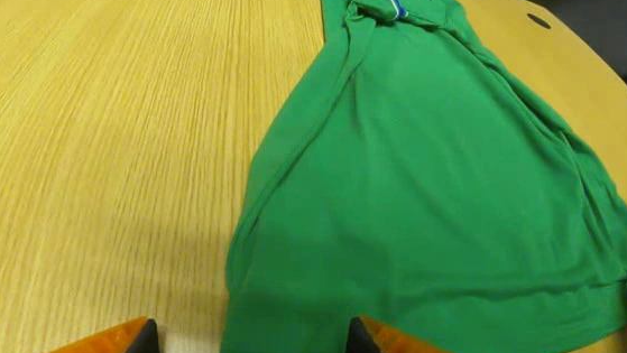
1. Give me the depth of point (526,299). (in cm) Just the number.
16.9
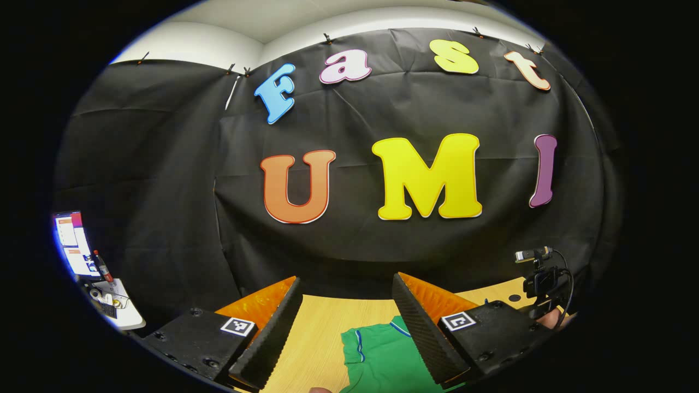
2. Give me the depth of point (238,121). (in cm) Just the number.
57.2
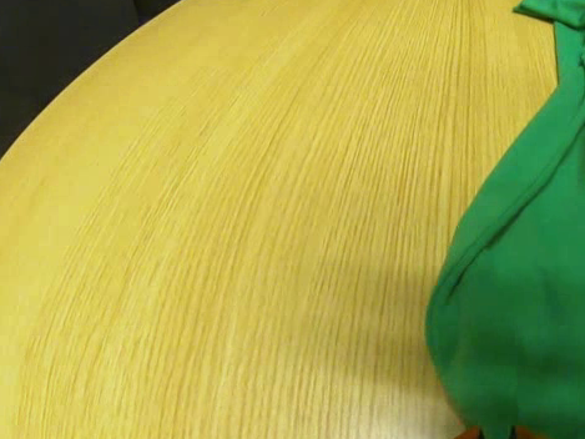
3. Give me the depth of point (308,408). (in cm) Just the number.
14.5
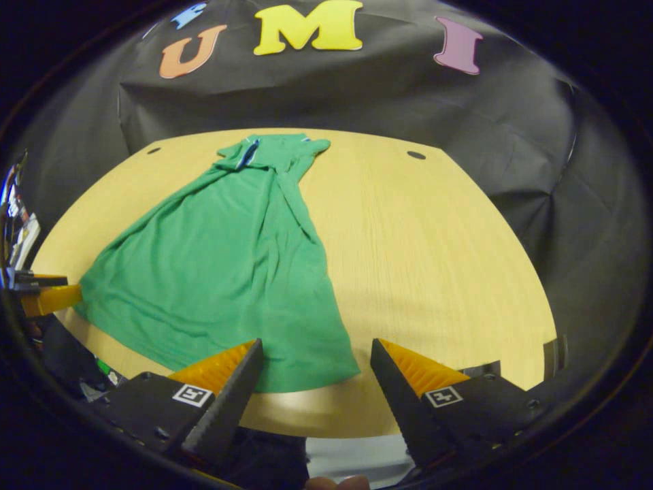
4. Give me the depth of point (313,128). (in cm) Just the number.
63.5
